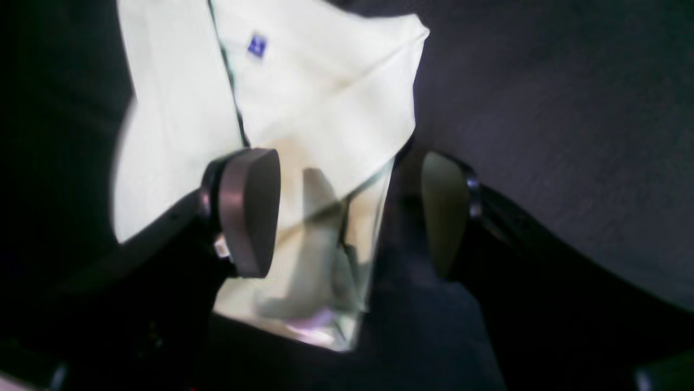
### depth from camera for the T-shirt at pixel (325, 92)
around 0.188 meters

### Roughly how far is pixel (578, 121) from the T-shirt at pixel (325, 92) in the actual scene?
around 0.138 meters

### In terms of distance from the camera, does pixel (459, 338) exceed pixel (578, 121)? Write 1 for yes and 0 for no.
1

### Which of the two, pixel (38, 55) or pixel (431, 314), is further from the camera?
pixel (38, 55)

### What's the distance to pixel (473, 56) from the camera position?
around 0.160 meters

